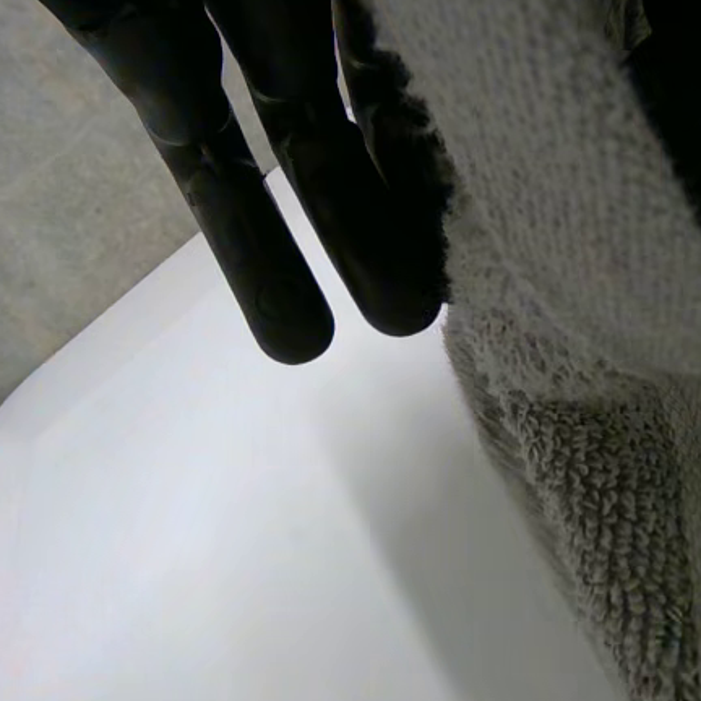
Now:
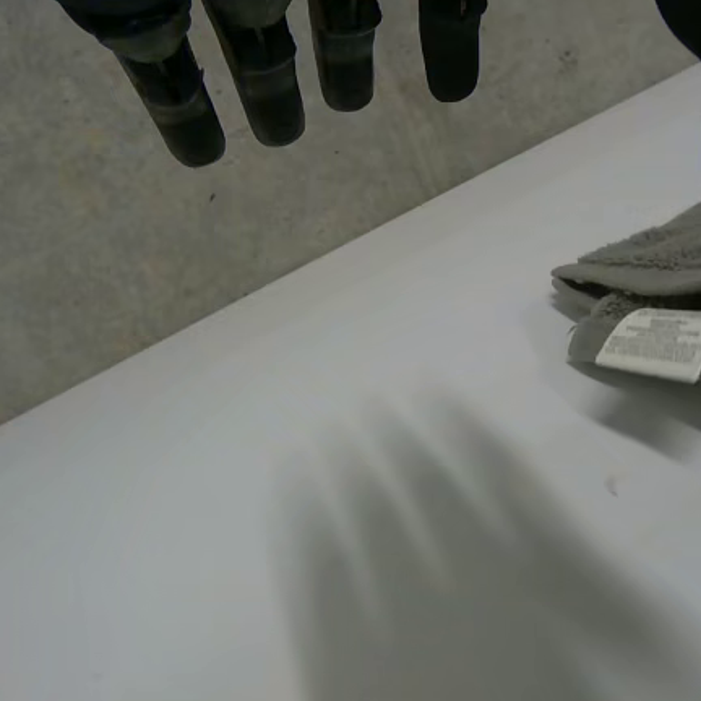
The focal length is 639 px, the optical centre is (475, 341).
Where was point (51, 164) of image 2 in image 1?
[27, 55]
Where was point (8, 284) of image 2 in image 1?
[22, 201]
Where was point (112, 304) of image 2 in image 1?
[135, 205]
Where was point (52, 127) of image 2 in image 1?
[15, 9]
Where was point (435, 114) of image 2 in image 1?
out of view
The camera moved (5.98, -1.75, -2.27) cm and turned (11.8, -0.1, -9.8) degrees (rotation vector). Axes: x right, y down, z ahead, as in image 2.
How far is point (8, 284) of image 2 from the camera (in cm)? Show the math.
Same point in image 1: (22, 201)
Lens distortion: small
Corrected for the turn = (22, 201) rotated by (-11.8, 0.1, 9.8) degrees = (58, 263)
Disparity in x = 58 - 8 = 50 px
Pixels from centre = 58 - 475 = -417 px
Depth = (focal length · move right - pixels from centre · move ahead) / disparity = (639 · 5.98 - (-417) · (-2.27)) / 50 = (3821.22 - 946.59) / 50 = 2874.63 / 50 = 57.5 cm
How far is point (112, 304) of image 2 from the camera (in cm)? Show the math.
Same point in image 1: (135, 205)
Lens distortion: small
Corrected for the turn = (135, 205) rotated by (-11.8, 0.1, 9.8) degrees = (163, 284)
Disparity in x = 163 - 112 = 51 px
Pixels from centre = 163 - 475 = -312 px
Depth = (focal length · move right - pixels from centre · move ahead) / disparity = (639 · 5.98 - (-312) · (-2.27)) / 51 = (3821.22 - 708.24) / 51 = 3112.98 / 51 = 61.0 cm
